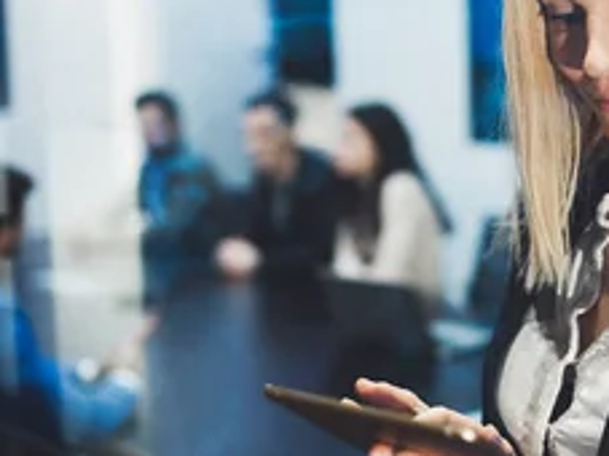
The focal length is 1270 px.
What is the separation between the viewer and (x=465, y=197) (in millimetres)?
3489

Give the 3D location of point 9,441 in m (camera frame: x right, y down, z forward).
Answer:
(-0.62, 0.45, 2.73)

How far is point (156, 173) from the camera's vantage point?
118 inches

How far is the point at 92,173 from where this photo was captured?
289 centimetres

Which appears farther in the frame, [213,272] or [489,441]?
[213,272]

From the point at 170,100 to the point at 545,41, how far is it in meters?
2.00

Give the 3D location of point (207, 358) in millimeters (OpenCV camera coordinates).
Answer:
(-212, 287, 2832)

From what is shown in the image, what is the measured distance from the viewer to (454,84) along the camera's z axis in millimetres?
3371

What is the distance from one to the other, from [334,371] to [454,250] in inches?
41.7

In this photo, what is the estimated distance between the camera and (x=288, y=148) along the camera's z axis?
3.06m

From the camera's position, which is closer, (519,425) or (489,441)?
(489,441)

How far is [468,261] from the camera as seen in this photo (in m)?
3.46

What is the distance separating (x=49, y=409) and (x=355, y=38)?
47.8 inches

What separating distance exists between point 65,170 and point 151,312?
41 centimetres

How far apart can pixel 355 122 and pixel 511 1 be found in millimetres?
2019

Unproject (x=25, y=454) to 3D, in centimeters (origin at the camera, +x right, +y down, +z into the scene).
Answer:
(-59, 48, 273)

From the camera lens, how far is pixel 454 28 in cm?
334

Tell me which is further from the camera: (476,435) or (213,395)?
(213,395)

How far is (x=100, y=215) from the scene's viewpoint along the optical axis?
2.93 m

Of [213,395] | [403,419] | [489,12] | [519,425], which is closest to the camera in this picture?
[403,419]

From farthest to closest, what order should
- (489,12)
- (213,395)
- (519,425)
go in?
(213,395), (489,12), (519,425)

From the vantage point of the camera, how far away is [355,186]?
9.84 feet

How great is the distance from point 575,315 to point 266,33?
193 cm
